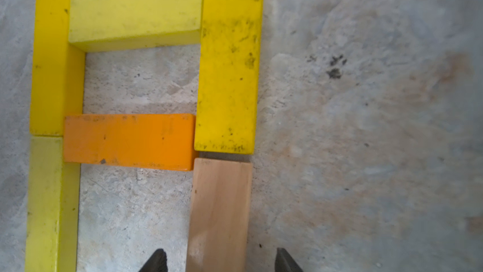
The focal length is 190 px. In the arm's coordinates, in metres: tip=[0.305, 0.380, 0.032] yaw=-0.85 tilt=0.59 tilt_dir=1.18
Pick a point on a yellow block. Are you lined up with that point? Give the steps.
Yellow block: pixel (143, 13)
Where the gripper would land: (219, 254)
Error right in the picture ≈ -0.043 m
Error up in the picture ≈ 0.120 m
Picture right, in the arm's axes = (cos(yaw), sin(yaw)) = (cos(-0.85), sin(-0.85)) = (0.660, -0.751)
Picture up, in the arm's axes = (-sin(yaw), cos(yaw)) = (0.751, 0.660)
Move = error right × picture right + error up × picture up = -0.043 × (0.660, -0.751) + 0.120 × (0.751, 0.660) = (0.062, 0.111) m
New position = tip + move = (0.305, 0.380) + (0.062, 0.111) = (0.367, 0.491) m
Distance to move = √(0.062² + 0.111²) = 0.127 m
Lined up (within 0.02 m)? 0.127 ≥ 0.02, so no
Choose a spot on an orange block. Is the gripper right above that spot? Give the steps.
Orange block: pixel (141, 140)
Where the gripper would land: (219, 254)
Error right in the picture ≈ -0.045 m
Error up in the picture ≈ 0.054 m
Picture right, in the arm's axes = (cos(yaw), sin(yaw)) = (cos(-0.85), sin(-0.85)) = (0.660, -0.751)
Picture up, in the arm's axes = (-sin(yaw), cos(yaw)) = (0.751, 0.660)
Move = error right × picture right + error up × picture up = -0.045 × (0.660, -0.751) + 0.054 × (0.751, 0.660) = (0.011, 0.069) m
New position = tip + move = (0.305, 0.380) + (0.011, 0.069) = (0.316, 0.449) m
Distance to move = √(0.011² + 0.069²) = 0.070 m
Lined up (within 0.02 m)? 0.070 ≥ 0.02, so no
